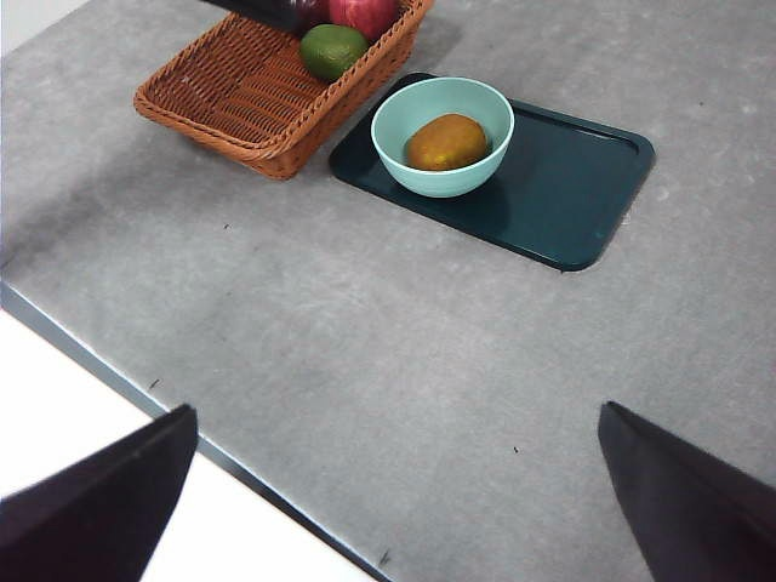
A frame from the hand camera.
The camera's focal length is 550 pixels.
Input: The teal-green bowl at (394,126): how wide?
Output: 119 millimetres
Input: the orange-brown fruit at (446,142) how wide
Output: 71 millimetres
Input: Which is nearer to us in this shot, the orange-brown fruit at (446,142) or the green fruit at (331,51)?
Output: the orange-brown fruit
